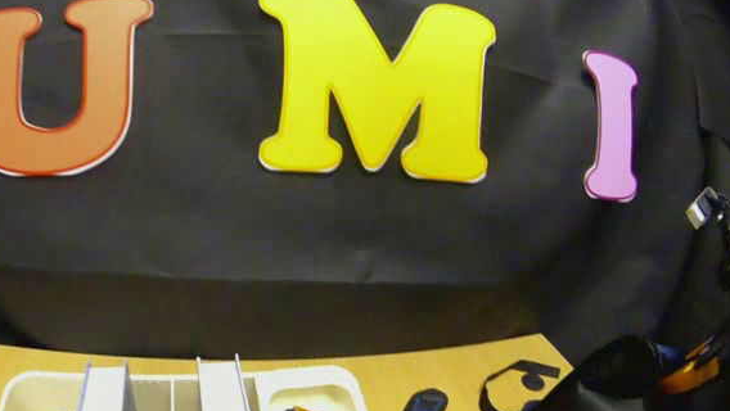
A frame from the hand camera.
Operator: the depth at point 111,57?
Robot: 0.401 metres
Operator: How far is point 459,37 from me, looking through this camera?
Robot: 0.523 metres
Operator: What's the depth to point 464,147?
Robot: 0.574 metres
Operator: Farther one, point 210,202 or point 453,329?
Robot: point 453,329
Operator: What distance separates point 459,37 from point 346,333?
Robot: 0.536 metres
Operator: distance point 111,57 and point 453,329
Robot: 0.734 metres
